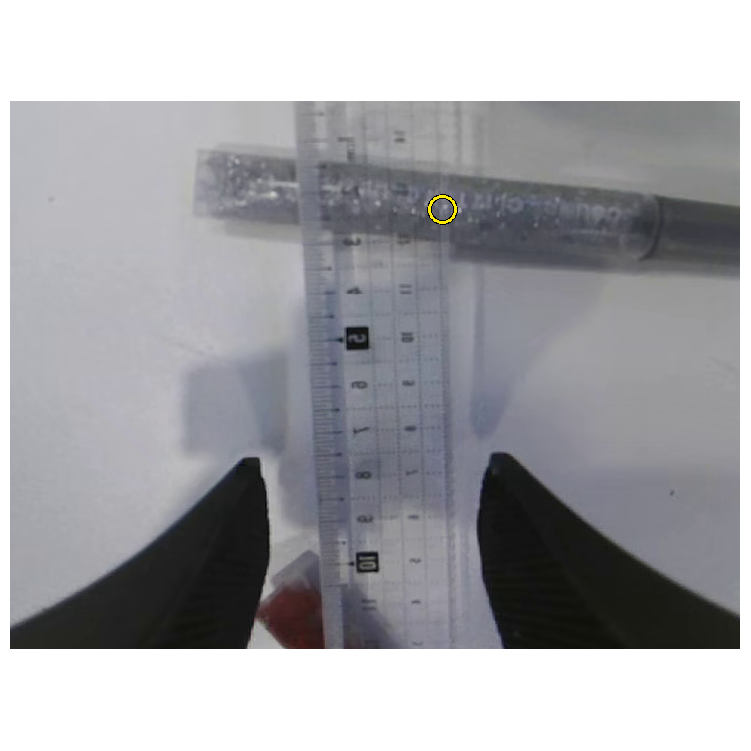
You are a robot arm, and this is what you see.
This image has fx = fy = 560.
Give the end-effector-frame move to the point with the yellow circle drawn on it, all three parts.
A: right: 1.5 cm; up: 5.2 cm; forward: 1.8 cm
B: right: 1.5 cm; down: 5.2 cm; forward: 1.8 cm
A
